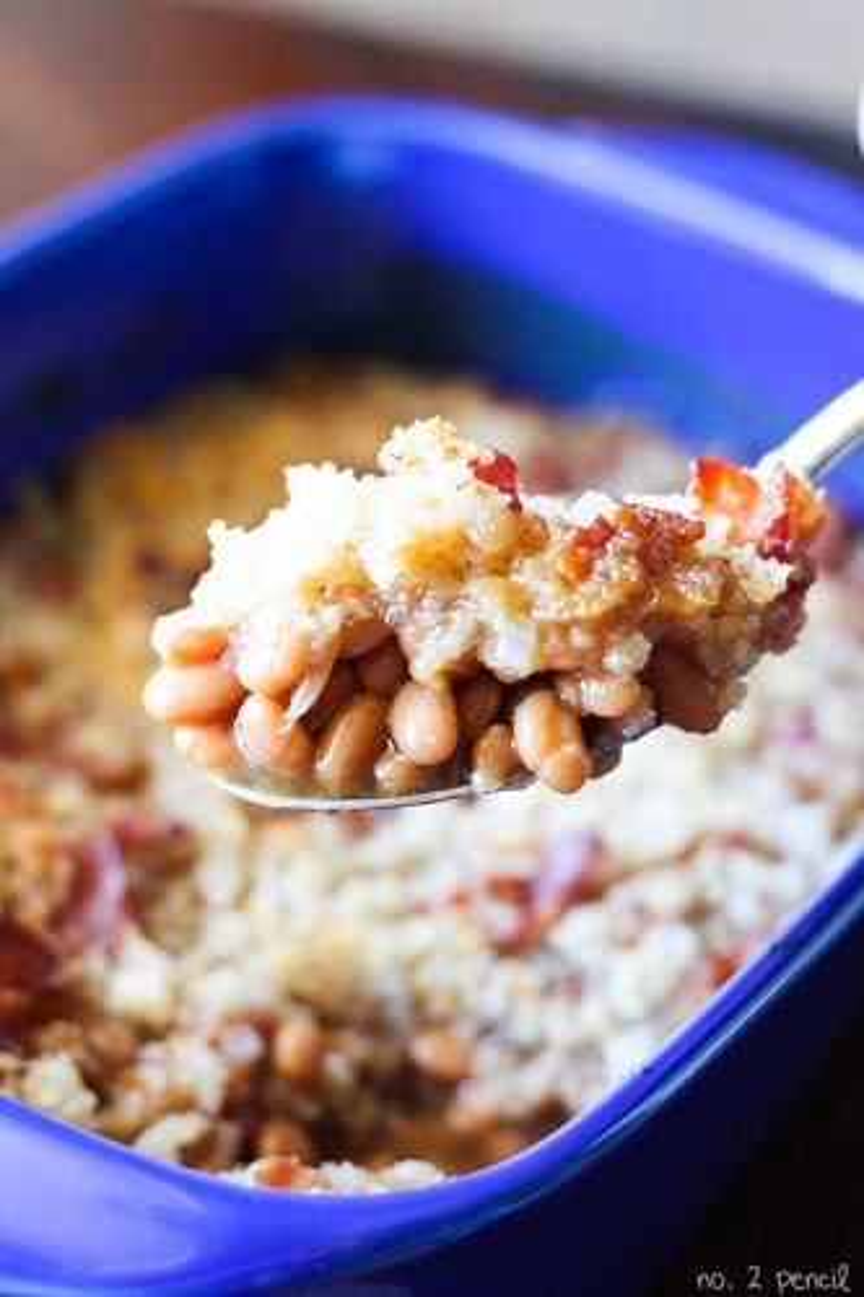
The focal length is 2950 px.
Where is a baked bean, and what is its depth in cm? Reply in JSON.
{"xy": [551, 740], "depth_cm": 31.6}
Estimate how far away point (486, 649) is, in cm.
31.7
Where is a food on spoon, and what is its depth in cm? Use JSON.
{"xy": [473, 621], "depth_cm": 31.6}
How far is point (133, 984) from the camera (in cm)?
36.7
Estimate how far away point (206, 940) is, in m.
0.384
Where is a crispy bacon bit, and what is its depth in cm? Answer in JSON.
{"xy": [761, 507], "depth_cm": 33.3}
